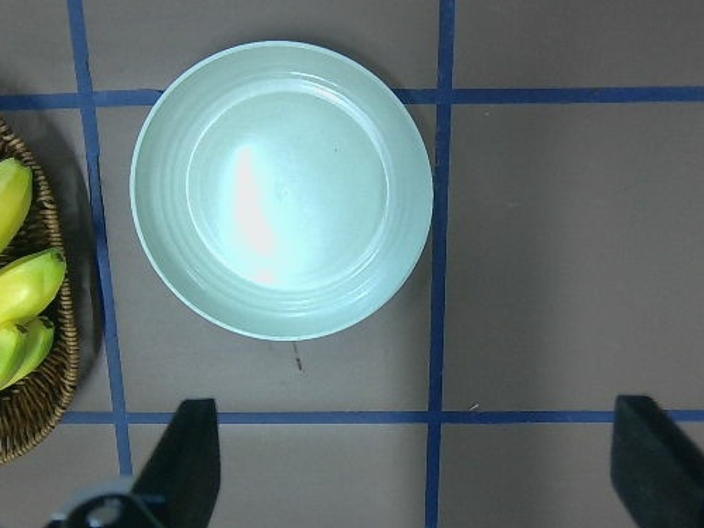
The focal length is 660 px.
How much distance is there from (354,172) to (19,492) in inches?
14.58

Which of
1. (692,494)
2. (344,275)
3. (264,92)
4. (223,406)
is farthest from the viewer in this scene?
(223,406)

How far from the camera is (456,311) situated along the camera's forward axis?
0.48 metres

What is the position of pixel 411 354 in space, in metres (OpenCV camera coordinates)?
(0.044, 0.067, 0.487)

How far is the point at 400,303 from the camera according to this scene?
1.564 ft

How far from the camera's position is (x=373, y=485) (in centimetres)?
52.0

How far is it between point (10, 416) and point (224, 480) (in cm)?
16.4

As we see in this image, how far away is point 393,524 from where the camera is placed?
529 millimetres

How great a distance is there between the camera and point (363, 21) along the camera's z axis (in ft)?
1.39

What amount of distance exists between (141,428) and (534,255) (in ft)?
1.06

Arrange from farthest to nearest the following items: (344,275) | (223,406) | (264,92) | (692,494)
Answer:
1. (223,406)
2. (344,275)
3. (264,92)
4. (692,494)

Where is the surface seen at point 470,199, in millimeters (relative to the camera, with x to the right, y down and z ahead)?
(82, -45, 454)

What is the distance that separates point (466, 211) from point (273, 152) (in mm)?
139

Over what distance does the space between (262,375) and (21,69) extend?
26.7 cm

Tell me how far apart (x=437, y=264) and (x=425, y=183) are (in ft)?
0.22

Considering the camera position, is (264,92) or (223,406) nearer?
(264,92)

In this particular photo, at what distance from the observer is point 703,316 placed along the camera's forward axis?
474 millimetres

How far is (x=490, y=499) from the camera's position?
0.52 metres

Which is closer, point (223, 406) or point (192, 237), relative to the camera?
point (192, 237)

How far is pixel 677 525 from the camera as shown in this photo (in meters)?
0.11

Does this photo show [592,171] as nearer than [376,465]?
Yes

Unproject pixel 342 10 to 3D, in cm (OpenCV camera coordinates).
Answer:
(-0.6, -16.4, 42.2)

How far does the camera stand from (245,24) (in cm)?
42.6
